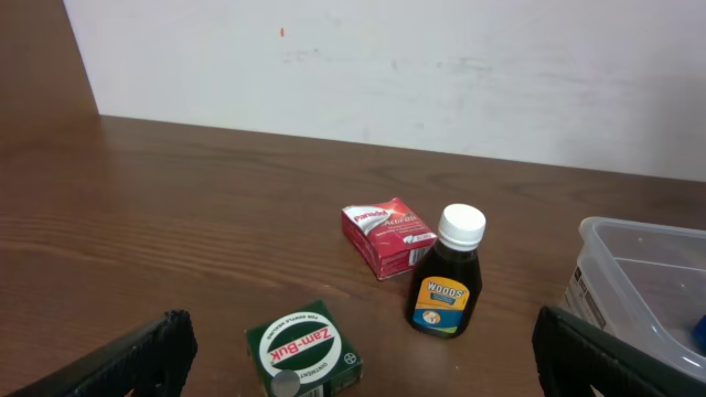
Question: Is the spot at pixel <273, 289> out past 20 inches from the camera? Answer yes or no.
Answer: no

Question: Can you tell how far the spot at pixel <33, 238> is from the camera (inches)?
Answer: The spot at pixel <33, 238> lies at roughly 14.1 inches from the camera.

Question: camera to the spot at pixel <139, 281> distance pls
Report lengths in inches.
Answer: The distance from the camera to the spot at pixel <139, 281> comes out to 12.6 inches.

Question: Judging by depth only, is the spot at pixel <435, 367> nearer to the viewer than the spot at pixel <687, 30>? Answer yes or no.
Answer: yes

Question: For the spot at pixel <47, 239> and the spot at pixel <183, 87>, whose distance to the camera is larger?
Answer: Given the spot at pixel <47, 239> and the spot at pixel <183, 87>, the farther one from the lens is the spot at pixel <183, 87>.

Question: Distance between the spot at pixel <183, 87> and the spot at pixel <47, 239> please
Report lengths in inches.
Answer: The actual distance between the spot at pixel <183, 87> and the spot at pixel <47, 239> is close to 13.4 inches.

